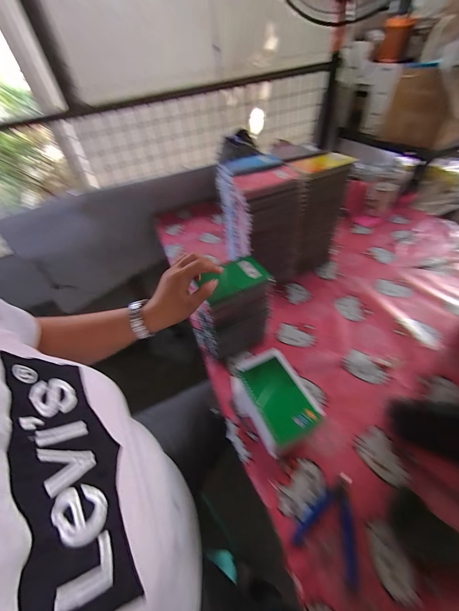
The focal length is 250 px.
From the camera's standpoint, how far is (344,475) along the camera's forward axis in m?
0.403

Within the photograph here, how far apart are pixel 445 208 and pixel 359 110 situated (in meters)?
0.543

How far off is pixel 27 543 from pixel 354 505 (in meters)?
0.414

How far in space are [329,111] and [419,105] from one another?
41.0 centimetres

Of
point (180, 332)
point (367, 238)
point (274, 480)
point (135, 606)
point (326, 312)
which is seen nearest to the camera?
point (135, 606)

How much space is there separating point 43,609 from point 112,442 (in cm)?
10.7

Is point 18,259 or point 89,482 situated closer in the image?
point 89,482

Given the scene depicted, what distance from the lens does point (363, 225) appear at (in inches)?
34.69

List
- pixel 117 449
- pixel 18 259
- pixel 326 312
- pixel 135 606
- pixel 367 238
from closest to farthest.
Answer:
pixel 135 606, pixel 117 449, pixel 326 312, pixel 367 238, pixel 18 259

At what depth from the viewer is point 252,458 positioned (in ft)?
1.424

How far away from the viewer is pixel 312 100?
1.093m

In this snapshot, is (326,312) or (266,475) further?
(326,312)

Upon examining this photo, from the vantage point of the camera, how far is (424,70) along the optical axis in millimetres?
776

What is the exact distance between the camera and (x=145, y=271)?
3.742 feet

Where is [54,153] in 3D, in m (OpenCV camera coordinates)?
(-0.614, -0.533, 0.882)

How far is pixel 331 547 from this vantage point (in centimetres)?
34.7

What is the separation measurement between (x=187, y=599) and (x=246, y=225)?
2.000 ft

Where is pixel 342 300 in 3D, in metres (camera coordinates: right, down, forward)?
(0.298, -0.014, 0.662)

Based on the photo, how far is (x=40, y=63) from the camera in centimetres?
146.9

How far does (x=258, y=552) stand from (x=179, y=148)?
4.696ft

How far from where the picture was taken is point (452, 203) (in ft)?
3.438

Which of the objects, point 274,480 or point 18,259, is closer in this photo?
point 274,480

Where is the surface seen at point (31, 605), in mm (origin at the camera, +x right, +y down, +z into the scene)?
(-109, 166, 139)
